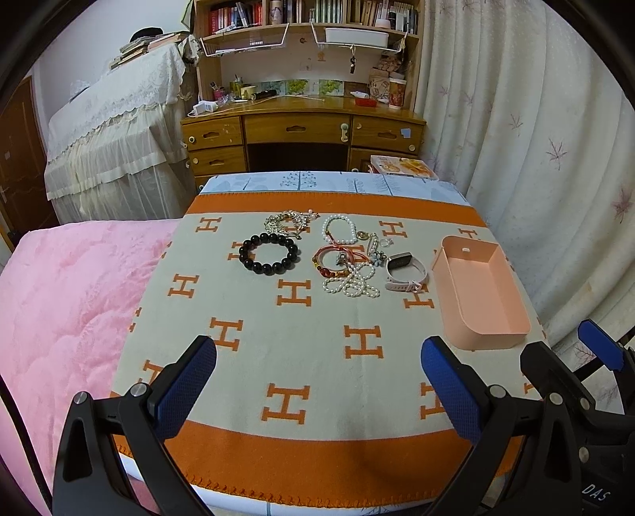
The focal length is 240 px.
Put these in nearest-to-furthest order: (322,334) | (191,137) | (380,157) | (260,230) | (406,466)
1. (406,466)
2. (322,334)
3. (260,230)
4. (380,157)
5. (191,137)

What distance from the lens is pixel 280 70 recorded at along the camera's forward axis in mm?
1143

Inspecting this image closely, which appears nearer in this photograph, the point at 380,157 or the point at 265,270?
the point at 265,270

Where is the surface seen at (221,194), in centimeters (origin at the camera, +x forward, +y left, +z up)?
(51.1, 21.6, 17.2)

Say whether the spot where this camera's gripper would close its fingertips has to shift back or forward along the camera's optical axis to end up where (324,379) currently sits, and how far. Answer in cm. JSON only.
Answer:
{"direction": "forward", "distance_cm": 12.3}

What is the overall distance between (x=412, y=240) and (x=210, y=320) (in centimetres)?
35.2

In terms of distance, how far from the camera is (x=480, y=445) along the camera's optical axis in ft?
0.14

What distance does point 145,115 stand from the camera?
84.2cm

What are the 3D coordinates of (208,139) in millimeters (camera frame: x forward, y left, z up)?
(1004, 536, 646)

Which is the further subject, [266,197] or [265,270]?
[266,197]

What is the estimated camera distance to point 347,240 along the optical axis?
399mm

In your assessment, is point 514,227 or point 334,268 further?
point 514,227

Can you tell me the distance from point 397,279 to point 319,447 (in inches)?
9.98

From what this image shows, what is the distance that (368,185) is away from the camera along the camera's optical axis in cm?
54.2

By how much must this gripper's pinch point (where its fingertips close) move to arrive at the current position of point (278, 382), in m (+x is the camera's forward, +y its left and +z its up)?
(0.120, 0.041, -0.091)

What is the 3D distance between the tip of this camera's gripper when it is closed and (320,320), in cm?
17.7

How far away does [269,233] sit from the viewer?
1.366ft

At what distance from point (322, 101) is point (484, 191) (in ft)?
3.08

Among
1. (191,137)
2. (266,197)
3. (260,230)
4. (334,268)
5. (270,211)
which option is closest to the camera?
(334,268)

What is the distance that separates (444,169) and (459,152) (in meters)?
0.11

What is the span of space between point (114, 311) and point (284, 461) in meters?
0.54

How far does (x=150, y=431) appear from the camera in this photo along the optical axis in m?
0.05

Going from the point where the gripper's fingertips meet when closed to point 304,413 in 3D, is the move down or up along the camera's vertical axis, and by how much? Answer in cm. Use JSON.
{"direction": "down", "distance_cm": 11.8}

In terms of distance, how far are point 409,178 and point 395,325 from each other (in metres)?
0.45

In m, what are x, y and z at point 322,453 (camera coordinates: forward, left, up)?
(0.196, -0.006, -0.186)

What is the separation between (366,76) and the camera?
1132mm

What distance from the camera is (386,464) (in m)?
0.18
